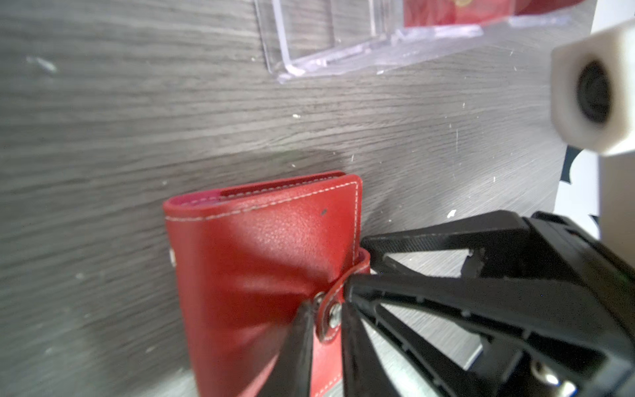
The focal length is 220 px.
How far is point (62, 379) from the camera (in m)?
0.07
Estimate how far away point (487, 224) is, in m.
0.11
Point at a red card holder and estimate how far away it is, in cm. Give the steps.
Pixel: (265, 242)
Endpoints: (179, 301), (342, 276)
Apparent size = sqrt((342 - 179)**2 + (301 - 276)**2) = 165 px
Real size ~ 6.2 cm
Depth = focal length * real size / apparent size = 220 * 6.2 / 165 = 8.3 cm
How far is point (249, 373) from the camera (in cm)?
8.4
